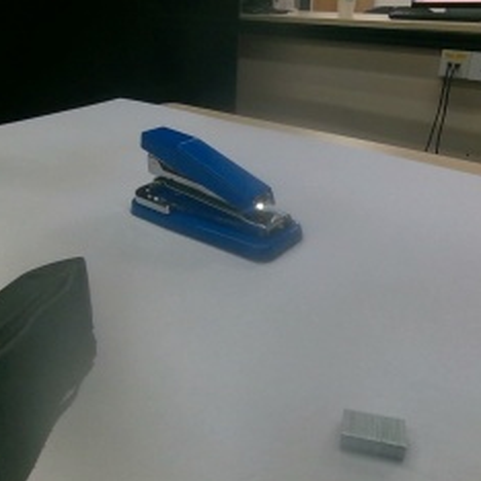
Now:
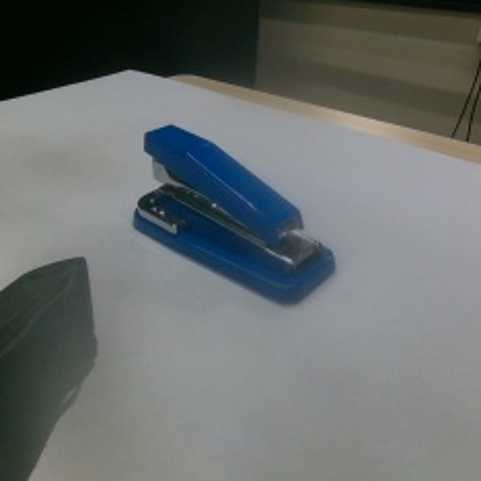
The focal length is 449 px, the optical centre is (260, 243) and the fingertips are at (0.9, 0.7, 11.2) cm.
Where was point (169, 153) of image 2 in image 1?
[162, 147]
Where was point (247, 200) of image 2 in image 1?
[228, 179]
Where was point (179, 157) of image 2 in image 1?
[171, 150]
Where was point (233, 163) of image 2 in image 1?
[216, 153]
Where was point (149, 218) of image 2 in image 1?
[144, 204]
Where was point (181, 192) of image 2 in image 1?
[173, 181]
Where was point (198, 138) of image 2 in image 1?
[186, 135]
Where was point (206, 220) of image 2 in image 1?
[194, 201]
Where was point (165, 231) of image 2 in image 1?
[159, 212]
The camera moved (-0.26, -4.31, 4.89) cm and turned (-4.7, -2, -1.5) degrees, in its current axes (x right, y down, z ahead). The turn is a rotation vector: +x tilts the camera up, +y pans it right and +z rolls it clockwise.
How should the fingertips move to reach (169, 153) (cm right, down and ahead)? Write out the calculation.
In image 1: (162, 147)
Lens distortion: small
Corrected for the turn = (162, 147) rotated by (4.7, 2, 1.5) degrees = (179, 106)
Parallax in y = 106 - 153 = -47 px
Pixels from centre = 106 - 243 = -137 px
Depth = (focal length × move down - pixels from centre × move ahead) / parallax = (449 × (-4.31) - (-137) × 4.89) / (-47) = (-1935.19 - (-669.93)) / (-47) = -1265.26 / (-47) = 26.9 cm
Right of the camera = (x - centre x) × depth / focal length = (169 - 260) × 26.9 / 449 = -5.5 cm
Down from the camera = (y - centre y) × depth / focal length = (153 - 243) × 26.9 / 449 = -5.4 cm
Offset = (right, down, depth) - fingertips = (-5.5, -5.4, 26.9) - (0.9, 0.7, 11.2) = (-6.4, -6.1, 15.7) cm
Between the fingers? no
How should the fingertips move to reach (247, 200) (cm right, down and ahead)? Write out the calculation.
In image 1: (228, 179)
Lens distortion: small
Corrected for the turn = (228, 179) rotated by (4.7, 2, 1.5) degrees = (246, 140)
Parallax in y = 140 - 200 = -60 px
Pixels from centre = 140 - 243 = -103 px
Depth = (focal length × move down - pixels from centre × move ahead) / parallax = (449 × (-4.31) - (-103) × 4.89) / (-60) = (-1935.19 - (-503.67)) / (-60) = -1431.52 / (-60) = 23.9 cm
Right of the camera = (x - centre x) × depth / focal length = (247 - 260) × 23.9 / 449 = -0.7 cm
Down from the camera = (y - centre y) × depth / focal length = (200 - 243) × 23.9 / 449 = -2.3 cm
Offset = (right, down, depth) - fingertips = (-0.7, -2.3, 23.9) - (0.9, 0.7, 11.2) = (-1.6, -3.0, 12.7) cm
Between the fingers? no
